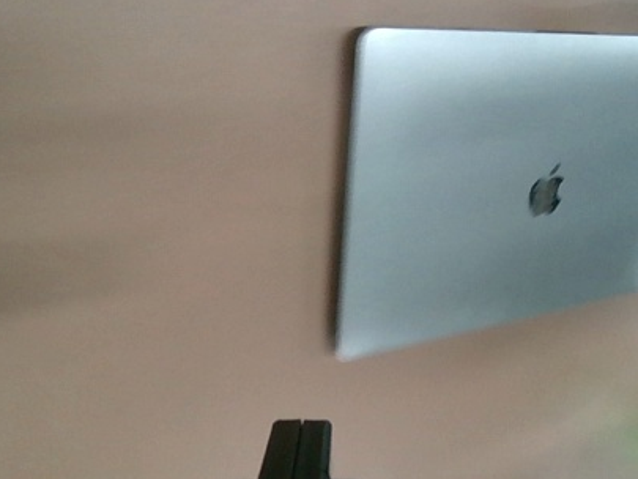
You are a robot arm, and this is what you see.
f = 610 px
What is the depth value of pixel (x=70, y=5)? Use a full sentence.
The scene depth at pixel (x=70, y=5) is 0.27 m.
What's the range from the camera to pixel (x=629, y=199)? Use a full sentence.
Pixel (x=629, y=199) sits 0.47 m from the camera.
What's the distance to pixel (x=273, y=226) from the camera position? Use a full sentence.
Pixel (x=273, y=226) sits 0.35 m from the camera.
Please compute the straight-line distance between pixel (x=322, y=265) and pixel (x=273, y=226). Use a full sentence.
The vector from pixel (x=322, y=265) to pixel (x=273, y=226) has a length of 0.04 m.
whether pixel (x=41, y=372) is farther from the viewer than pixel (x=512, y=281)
nope
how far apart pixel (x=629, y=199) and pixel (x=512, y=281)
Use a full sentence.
The straight-line distance between pixel (x=629, y=199) and pixel (x=512, y=281) is 0.12 m.
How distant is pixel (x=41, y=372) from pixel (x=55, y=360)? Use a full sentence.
Between pixel (x=55, y=360) and pixel (x=41, y=372), the distance is 0.01 m.
